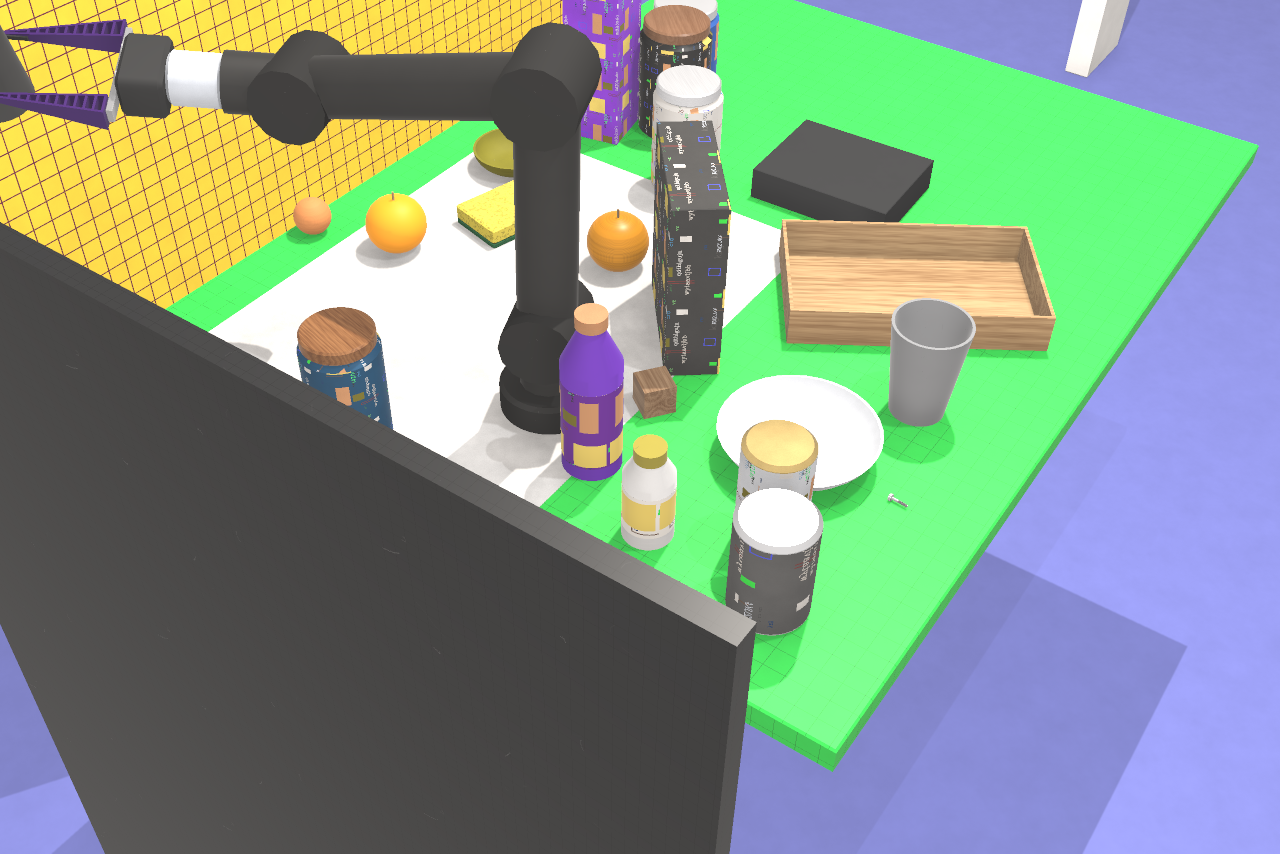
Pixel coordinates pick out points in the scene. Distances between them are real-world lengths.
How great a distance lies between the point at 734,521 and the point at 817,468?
21.9cm

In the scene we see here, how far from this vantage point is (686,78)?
1.598 metres

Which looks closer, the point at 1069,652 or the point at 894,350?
the point at 894,350

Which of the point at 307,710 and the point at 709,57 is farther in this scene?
the point at 709,57

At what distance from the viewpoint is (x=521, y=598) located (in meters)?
0.824

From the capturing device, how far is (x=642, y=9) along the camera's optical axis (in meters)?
2.038

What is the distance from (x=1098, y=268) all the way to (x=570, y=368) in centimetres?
69.2

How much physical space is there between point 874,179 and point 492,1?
780 mm

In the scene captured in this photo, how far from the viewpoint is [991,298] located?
1531 millimetres

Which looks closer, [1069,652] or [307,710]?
[307,710]

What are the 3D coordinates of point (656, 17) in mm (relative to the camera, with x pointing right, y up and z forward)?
(20, 499, 1694)

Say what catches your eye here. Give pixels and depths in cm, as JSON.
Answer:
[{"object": "box", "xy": [840, 176], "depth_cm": 164.1}, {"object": "tray", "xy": [906, 263], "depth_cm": 157.6}]

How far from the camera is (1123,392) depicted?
9.250 feet

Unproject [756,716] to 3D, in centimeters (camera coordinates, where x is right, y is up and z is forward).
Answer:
(9.5, -23.6, 113.4)

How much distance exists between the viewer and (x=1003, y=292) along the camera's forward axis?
1.540 meters

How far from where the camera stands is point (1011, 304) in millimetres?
1524

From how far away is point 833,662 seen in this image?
3.810 feet

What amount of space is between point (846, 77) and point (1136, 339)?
133.3cm
